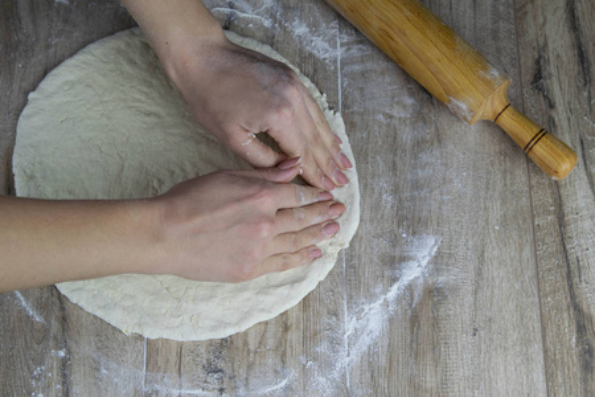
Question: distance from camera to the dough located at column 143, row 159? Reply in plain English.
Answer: The dough located at column 143, row 159 lies at roughly 29.5 in from the camera.

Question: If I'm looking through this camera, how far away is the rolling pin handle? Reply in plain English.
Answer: In this image, the depth of the rolling pin handle is roughly 29.5 in.

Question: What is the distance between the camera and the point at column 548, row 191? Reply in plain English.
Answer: The camera is separated from the point at column 548, row 191 by 30.8 in.

